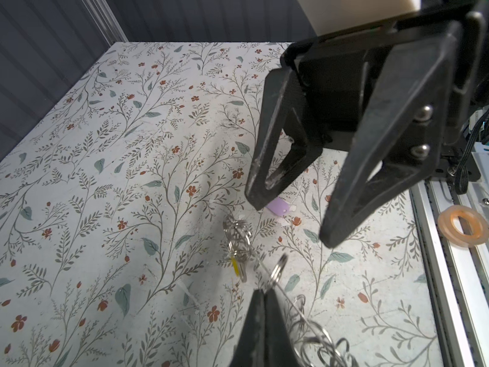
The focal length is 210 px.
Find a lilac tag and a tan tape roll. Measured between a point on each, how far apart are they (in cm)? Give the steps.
Lilac tag: pixel (282, 209), depth ≈ 28.2 cm
Tan tape roll: pixel (457, 212), depth ≈ 25.9 cm
Gap across the image ≈ 21.9 cm
Depth gap = 28.2 - 25.9 = 2.3 cm
Total distance = sqrt(gap across the image^2 + depth gap^2) = sqrt(21.9^2 + 2.3^2) = 22.0 cm
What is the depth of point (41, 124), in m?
0.431
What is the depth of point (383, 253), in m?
0.251
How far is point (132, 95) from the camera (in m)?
0.454
